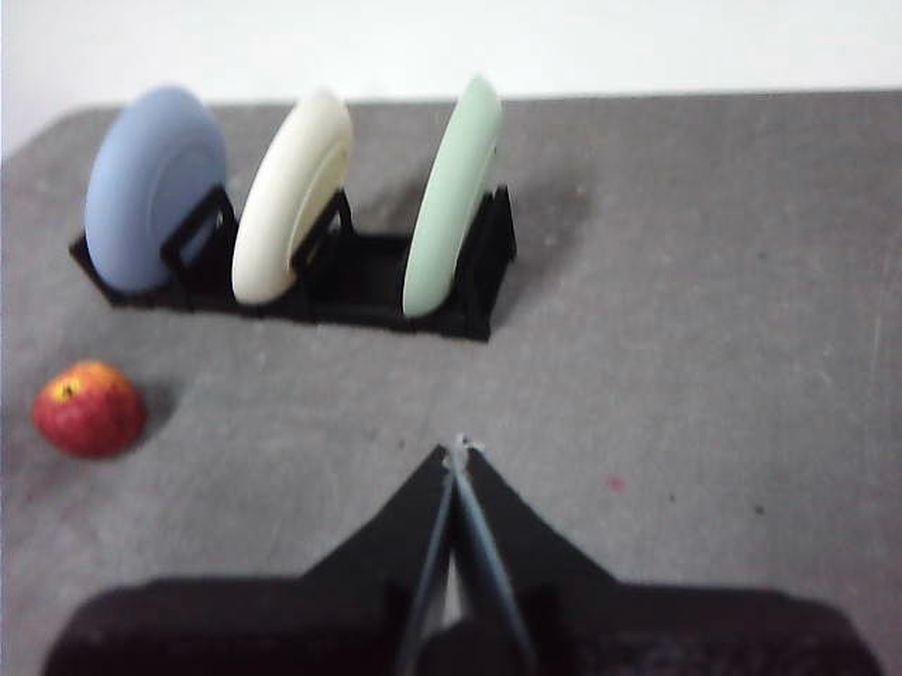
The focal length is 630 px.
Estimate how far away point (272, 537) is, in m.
0.45
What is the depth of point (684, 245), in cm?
57.0
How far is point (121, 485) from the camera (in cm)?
49.6
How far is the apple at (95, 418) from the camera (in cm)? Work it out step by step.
Physical size ≈ 7.5 cm
Endpoints: (57, 376), (122, 448)
Size in the image = √((122 − 57)² + (448 − 376)²) = 97 px
Distance = focal length × physical size ÷ size in the image = 630 × 7.5 ÷ 97 = 48.7 cm
